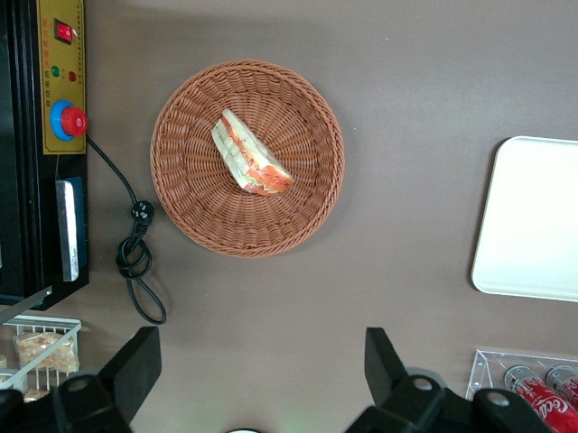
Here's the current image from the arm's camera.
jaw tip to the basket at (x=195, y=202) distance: 44.6 cm.
